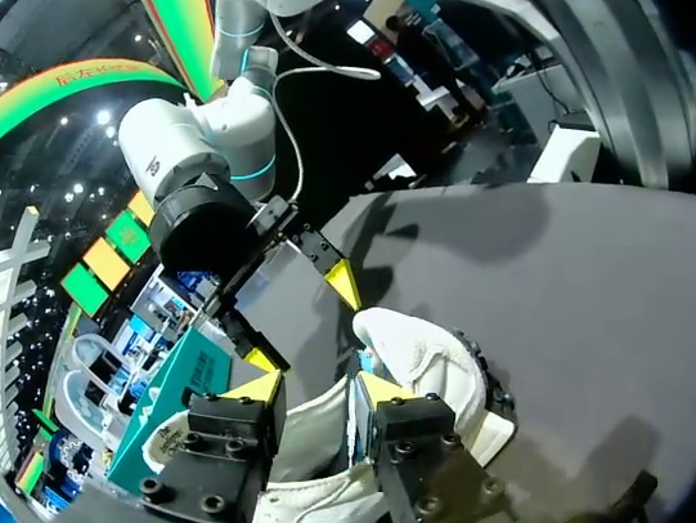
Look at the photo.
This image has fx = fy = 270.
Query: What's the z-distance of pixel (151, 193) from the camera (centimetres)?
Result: 21 centimetres
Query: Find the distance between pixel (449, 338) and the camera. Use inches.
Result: 5 inches
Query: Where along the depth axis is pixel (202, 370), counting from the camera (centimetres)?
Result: 50 centimetres
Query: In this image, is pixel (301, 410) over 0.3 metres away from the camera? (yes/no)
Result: no
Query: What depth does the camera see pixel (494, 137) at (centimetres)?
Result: 223 centimetres
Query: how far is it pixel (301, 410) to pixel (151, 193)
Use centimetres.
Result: 24 centimetres
